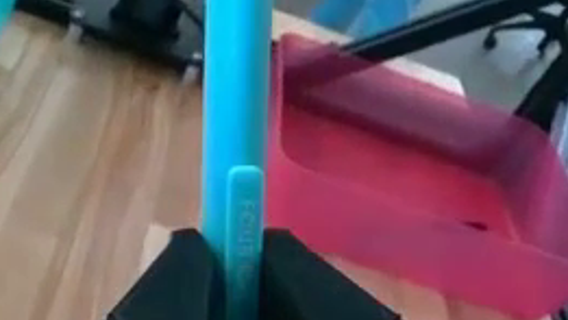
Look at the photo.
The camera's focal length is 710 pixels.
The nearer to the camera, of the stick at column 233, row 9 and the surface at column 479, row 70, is the stick at column 233, row 9.
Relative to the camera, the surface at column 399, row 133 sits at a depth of 67 centimetres.
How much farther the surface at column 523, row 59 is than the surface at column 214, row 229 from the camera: 342 centimetres.
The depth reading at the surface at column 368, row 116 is 67 centimetres.
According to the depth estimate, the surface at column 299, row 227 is 51 centimetres from the camera.
